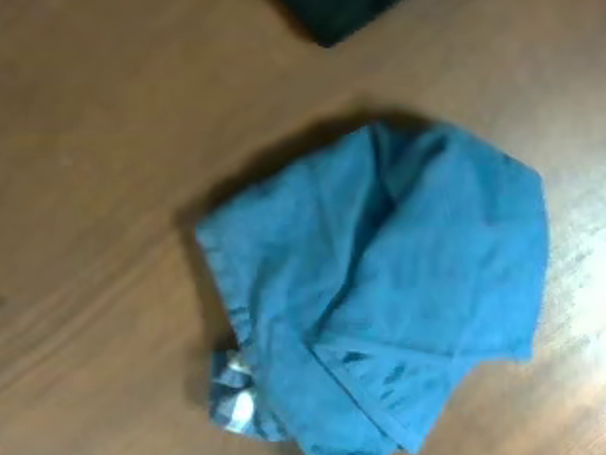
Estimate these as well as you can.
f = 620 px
what depth is pixel <171, 313> at
Measure in cm. 36.0
Compute the norm of the vector from pixel <171, 313> to pixel <146, 16>. Measure in cm. 16.3
What's the z-distance of pixel <275, 141> from the camera, in cm? 34.4
depth from camera for pixel <146, 16>
Measure in cm. 33.1
From the camera, how far is pixel <547, 262>, in cm? 34.3
How far off is pixel <240, 436> from whoever took this picture, in cm? 37.6
the depth at pixel <509, 338>, in cm? 33.8
Report the depth value at pixel <185, 448>. Measure in cm. 37.7
